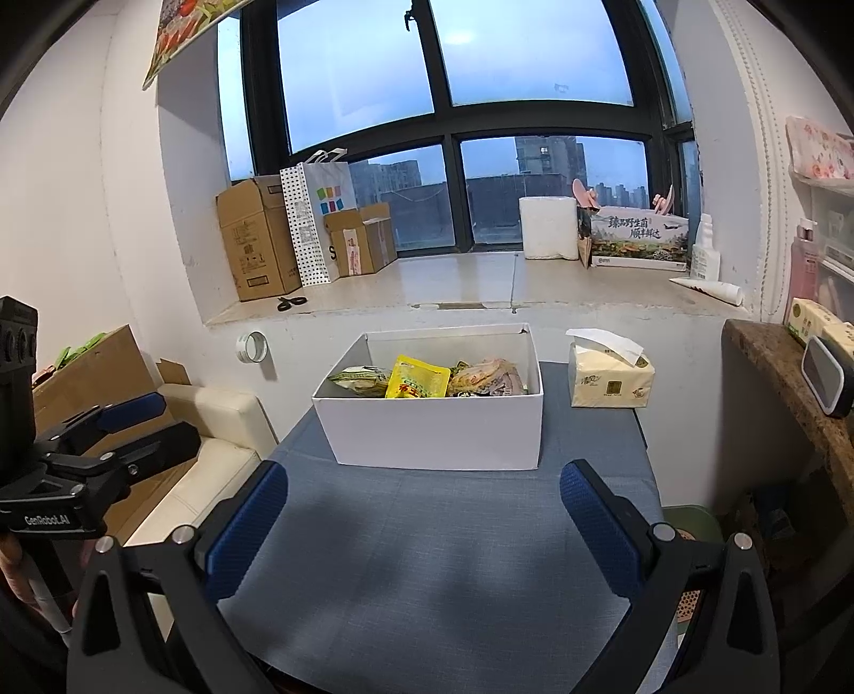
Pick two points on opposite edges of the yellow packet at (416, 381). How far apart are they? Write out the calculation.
True span: about 8.6 cm
Edges: (390, 375), (447, 389)
Apparent span = sqrt((447 - 390)^2 + (389 - 375)^2) = 59 px
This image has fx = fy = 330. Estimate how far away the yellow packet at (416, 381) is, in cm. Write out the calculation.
Distance = focal length * true span / apparent span = 330 * 8.6 / 59 = 48.1 cm
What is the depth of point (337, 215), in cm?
88.8
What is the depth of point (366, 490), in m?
0.41
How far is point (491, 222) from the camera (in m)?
1.03
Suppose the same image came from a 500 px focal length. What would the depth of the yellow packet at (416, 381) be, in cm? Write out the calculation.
Distance = focal length * true span / apparent span = 500 * 8.6 / 59 = 72.9 cm
